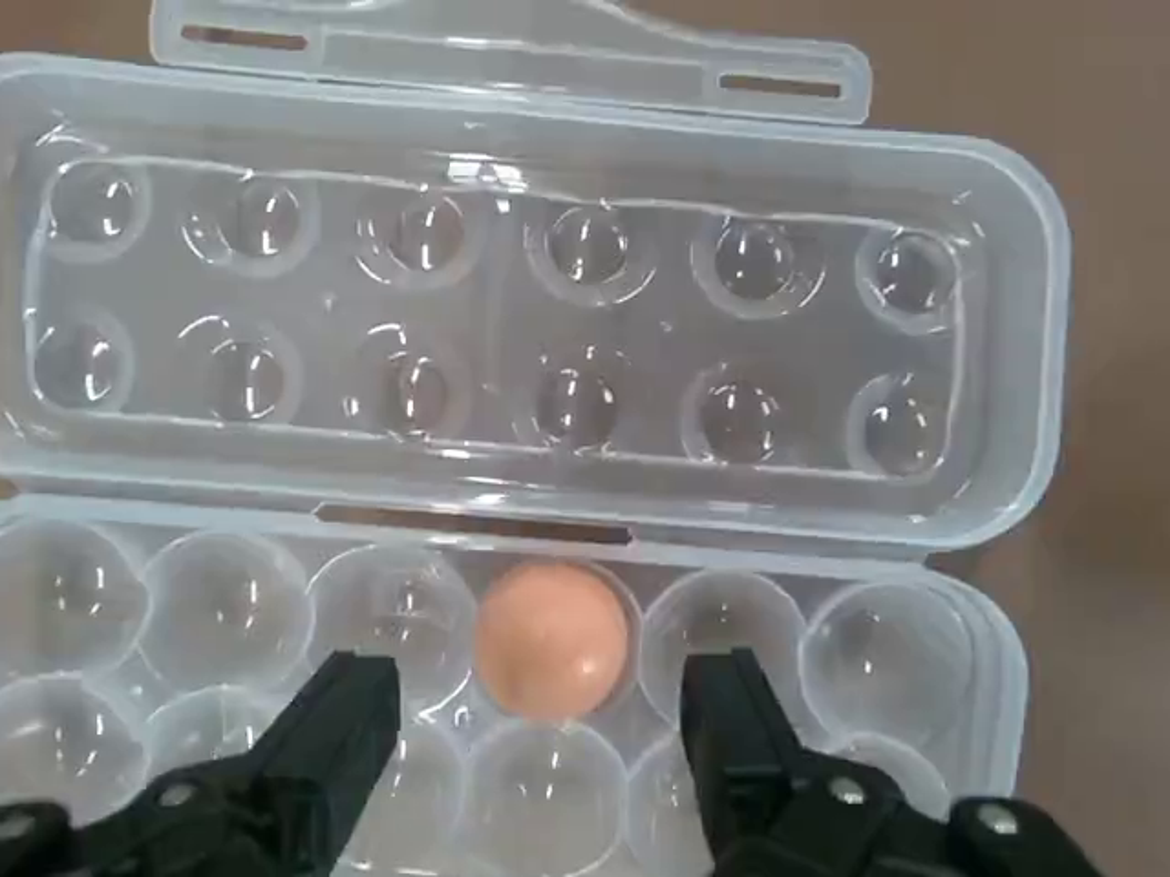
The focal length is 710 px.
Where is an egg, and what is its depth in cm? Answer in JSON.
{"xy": [551, 629], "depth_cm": 18.0}
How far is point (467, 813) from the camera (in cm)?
21.0
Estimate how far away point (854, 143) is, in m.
0.188
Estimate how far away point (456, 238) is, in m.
0.199
